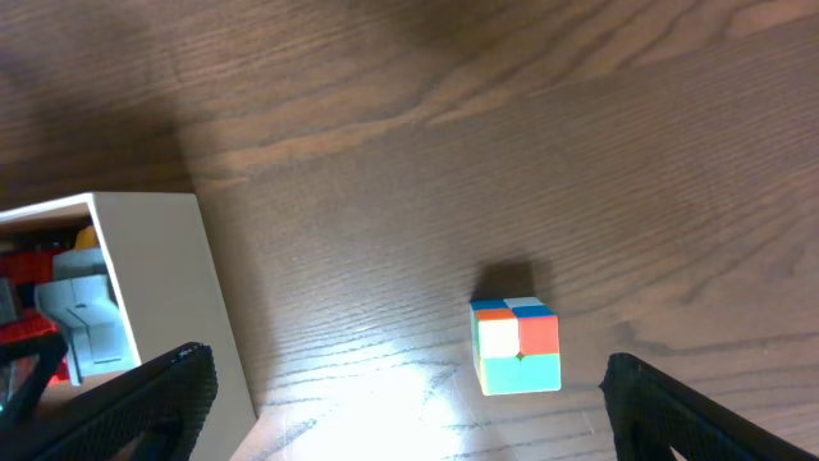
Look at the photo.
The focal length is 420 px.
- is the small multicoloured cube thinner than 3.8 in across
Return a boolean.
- True
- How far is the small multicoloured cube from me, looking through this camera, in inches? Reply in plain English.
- Roughly 10.3 in.
